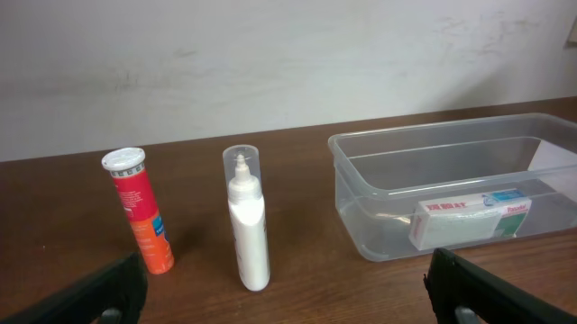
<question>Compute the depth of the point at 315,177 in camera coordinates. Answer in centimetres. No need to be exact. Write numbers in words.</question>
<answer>forty-seven centimetres</answer>
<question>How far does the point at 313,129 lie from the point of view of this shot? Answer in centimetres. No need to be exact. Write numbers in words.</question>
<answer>sixty-four centimetres</answer>
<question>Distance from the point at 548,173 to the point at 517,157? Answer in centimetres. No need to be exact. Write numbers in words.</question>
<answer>seventeen centimetres</answer>
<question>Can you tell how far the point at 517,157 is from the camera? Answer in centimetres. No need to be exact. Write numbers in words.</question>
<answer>forty-three centimetres</answer>
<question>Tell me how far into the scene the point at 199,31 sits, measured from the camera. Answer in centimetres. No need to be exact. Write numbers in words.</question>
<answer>fifty-two centimetres</answer>
